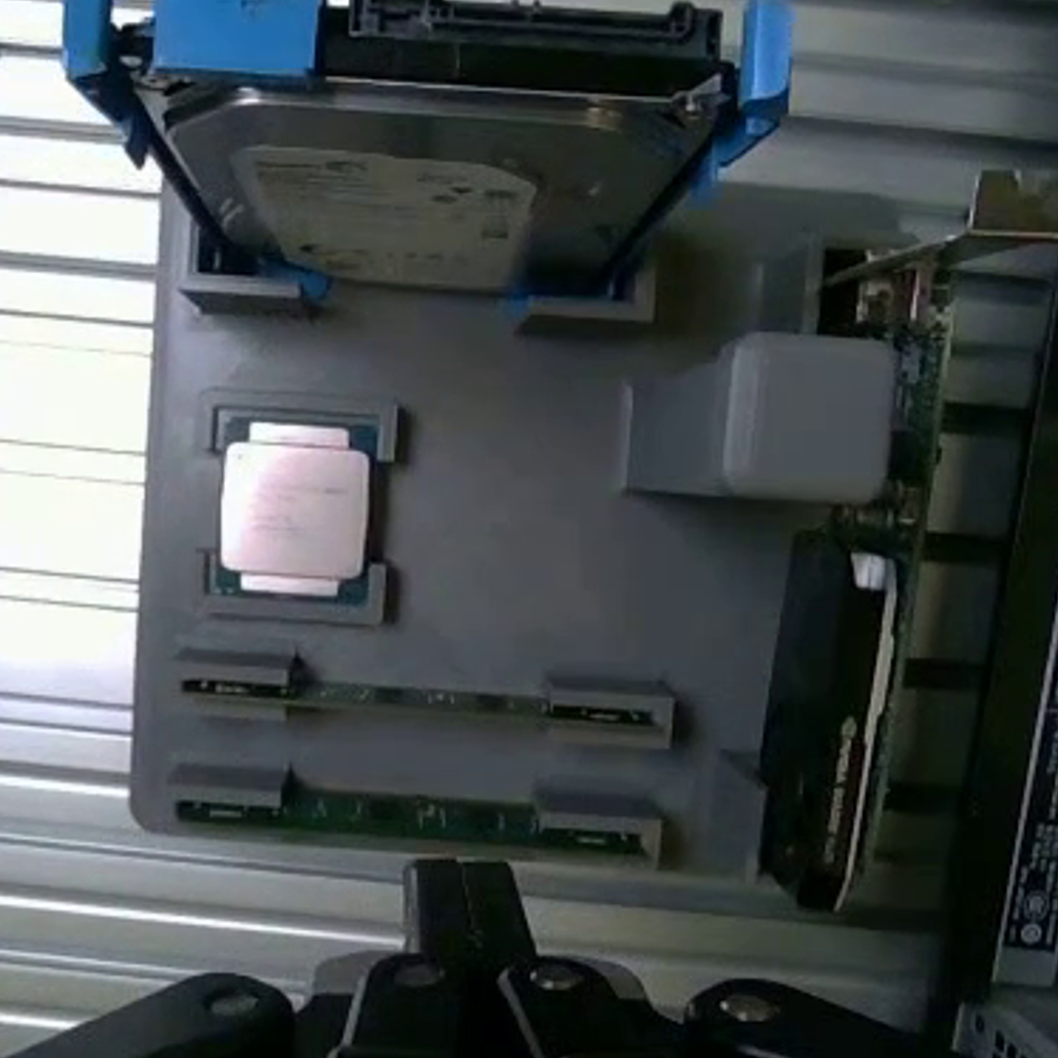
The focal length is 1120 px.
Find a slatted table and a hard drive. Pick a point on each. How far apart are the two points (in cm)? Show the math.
Slatted table: pixel (35, 231), depth ≈ 34.3 cm
Hard drive: pixel (429, 168), depth ≈ 21.5 cm
Difference across the image ≈ 11.8 cm
Depth difference = 34.3 - 21.5 = 12.8 cm
Distance = sqrt(difference across the image^2 + depth difference^2) = sqrt(11.8^2 + 12.8^2) = 17.4 cm
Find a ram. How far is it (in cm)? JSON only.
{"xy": [409, 815], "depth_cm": 33.5}
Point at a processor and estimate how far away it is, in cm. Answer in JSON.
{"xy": [296, 511], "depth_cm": 32.3}
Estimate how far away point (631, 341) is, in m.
0.330
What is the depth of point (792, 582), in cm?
30.2
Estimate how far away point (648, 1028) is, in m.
0.099
